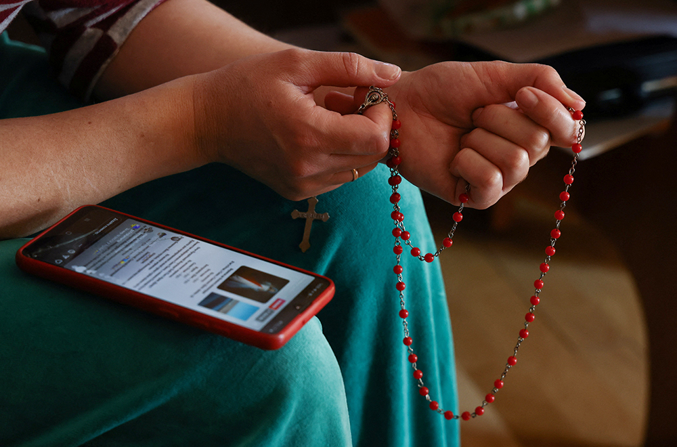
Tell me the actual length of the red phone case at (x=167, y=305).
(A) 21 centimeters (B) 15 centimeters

(B)

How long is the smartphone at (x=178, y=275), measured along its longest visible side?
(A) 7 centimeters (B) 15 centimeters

(B)

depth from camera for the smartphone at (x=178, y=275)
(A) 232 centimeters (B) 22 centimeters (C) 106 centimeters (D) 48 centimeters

(D)

